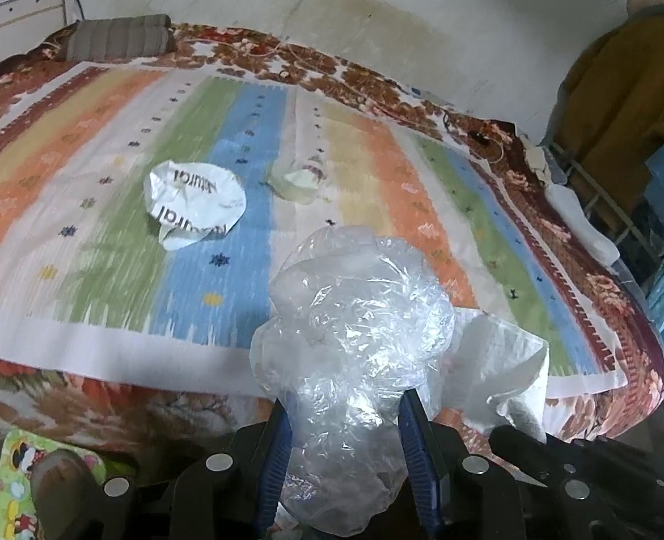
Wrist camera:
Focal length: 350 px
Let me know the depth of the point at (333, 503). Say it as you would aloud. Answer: Ten centimetres.
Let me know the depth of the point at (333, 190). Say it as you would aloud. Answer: Fifty-seven centimetres.
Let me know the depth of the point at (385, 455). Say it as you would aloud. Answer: Eleven centimetres.
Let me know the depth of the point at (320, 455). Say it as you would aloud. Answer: Ten centimetres.
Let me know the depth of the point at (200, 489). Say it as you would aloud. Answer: Six centimetres.
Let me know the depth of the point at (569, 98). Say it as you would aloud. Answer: One hundred eleven centimetres.
